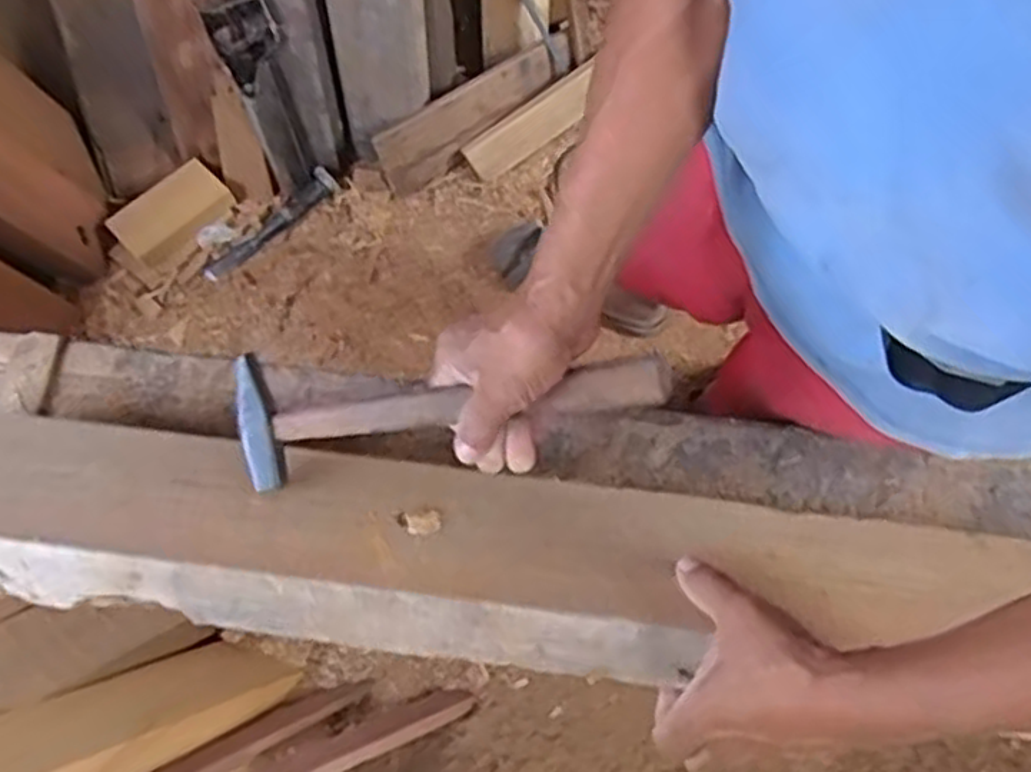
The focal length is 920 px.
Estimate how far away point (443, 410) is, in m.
0.559
